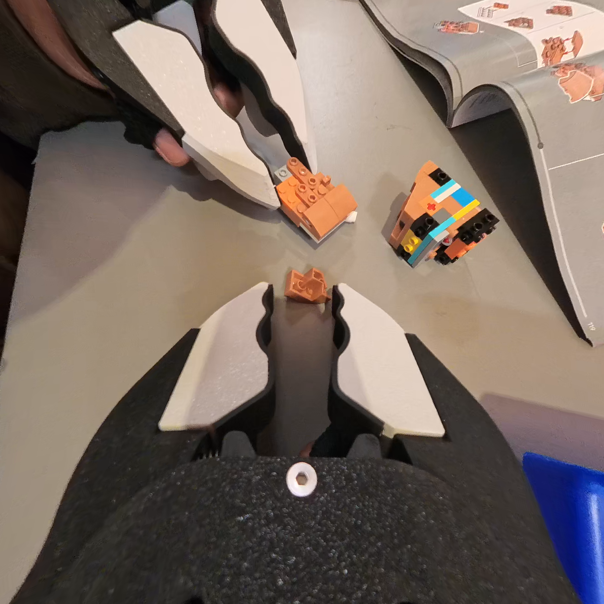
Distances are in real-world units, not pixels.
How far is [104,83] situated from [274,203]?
0.286 ft

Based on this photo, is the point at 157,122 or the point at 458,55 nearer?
the point at 157,122

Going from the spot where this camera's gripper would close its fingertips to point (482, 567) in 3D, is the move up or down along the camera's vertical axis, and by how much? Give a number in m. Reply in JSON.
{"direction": "down", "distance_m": 0.050}

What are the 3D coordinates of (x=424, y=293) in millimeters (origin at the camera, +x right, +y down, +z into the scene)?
(73, -5, 152)

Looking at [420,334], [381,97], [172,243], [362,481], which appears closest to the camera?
[362,481]

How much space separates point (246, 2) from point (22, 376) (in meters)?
0.236

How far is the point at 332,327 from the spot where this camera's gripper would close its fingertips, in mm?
30

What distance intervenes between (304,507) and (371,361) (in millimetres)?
46

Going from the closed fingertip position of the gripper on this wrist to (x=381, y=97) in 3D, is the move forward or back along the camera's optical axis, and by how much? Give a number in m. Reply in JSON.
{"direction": "forward", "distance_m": 0.052}

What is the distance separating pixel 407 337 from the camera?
0.304ft

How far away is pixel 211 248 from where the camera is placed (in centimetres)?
16.9

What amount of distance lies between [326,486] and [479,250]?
0.165 meters

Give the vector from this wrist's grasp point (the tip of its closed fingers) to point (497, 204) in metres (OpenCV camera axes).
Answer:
(0.127, -0.055, 0.021)

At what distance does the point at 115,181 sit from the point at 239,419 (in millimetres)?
212

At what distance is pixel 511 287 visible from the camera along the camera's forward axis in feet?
0.490

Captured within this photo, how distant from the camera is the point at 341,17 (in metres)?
0.225

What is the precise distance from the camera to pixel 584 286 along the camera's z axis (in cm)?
13.8

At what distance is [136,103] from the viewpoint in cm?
11.0

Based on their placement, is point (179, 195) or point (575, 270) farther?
point (179, 195)

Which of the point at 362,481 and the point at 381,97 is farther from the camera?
the point at 381,97

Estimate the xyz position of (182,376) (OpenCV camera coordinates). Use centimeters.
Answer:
(-3.5, 2.2, 7.5)

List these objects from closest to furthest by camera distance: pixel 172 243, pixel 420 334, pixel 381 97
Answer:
1. pixel 420 334
2. pixel 172 243
3. pixel 381 97

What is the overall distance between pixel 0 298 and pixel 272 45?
224 mm

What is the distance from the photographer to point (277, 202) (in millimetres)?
144

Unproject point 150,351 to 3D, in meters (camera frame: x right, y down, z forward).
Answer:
(-0.091, 0.030, 0.152)

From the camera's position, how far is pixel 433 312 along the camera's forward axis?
0.149 m

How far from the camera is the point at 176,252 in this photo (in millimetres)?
170
